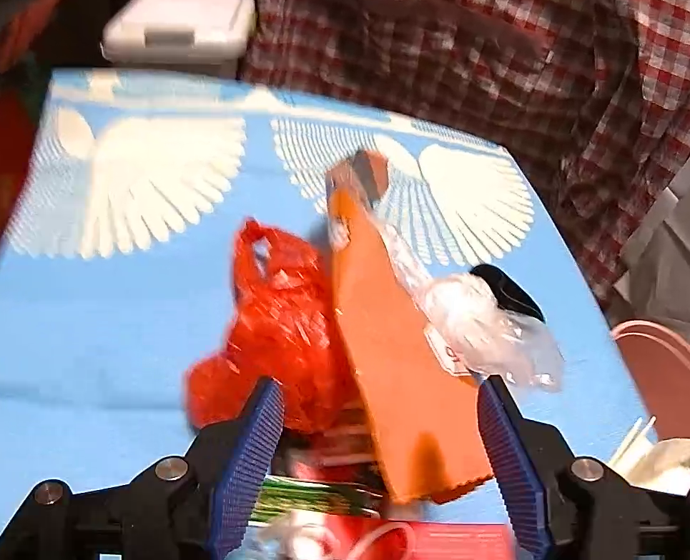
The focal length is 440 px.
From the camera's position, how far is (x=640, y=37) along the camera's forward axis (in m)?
0.396

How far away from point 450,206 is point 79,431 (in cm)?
34.4

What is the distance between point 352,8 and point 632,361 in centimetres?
67.3

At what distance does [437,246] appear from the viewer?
356mm

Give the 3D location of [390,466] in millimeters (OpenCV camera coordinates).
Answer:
(15, 64, 142)

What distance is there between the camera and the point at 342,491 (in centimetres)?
21.4

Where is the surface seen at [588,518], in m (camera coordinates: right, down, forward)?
(0.040, 0.041, 0.058)

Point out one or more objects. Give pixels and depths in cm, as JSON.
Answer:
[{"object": "blue tablecloth", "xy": [83, 330], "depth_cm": 22.6}]

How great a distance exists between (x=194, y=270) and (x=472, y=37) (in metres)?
0.546

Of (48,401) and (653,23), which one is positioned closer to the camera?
(48,401)

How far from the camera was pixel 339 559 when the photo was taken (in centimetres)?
16.3

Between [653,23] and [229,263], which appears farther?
[653,23]

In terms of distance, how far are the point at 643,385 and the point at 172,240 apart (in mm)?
568

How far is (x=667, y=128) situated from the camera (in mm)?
481

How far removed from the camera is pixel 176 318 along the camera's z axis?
25.3 centimetres

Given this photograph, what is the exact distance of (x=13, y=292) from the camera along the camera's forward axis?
221 millimetres

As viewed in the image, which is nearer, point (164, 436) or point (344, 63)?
point (164, 436)

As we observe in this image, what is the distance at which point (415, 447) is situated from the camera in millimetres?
148
